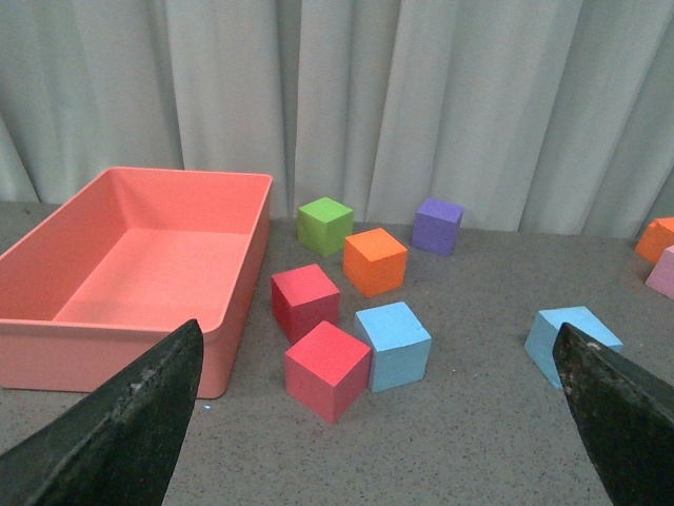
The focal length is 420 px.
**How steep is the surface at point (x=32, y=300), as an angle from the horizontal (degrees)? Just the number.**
87

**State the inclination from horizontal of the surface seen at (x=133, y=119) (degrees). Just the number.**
88

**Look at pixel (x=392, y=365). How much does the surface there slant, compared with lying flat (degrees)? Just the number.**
89

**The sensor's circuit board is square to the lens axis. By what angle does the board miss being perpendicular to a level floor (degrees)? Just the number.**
33

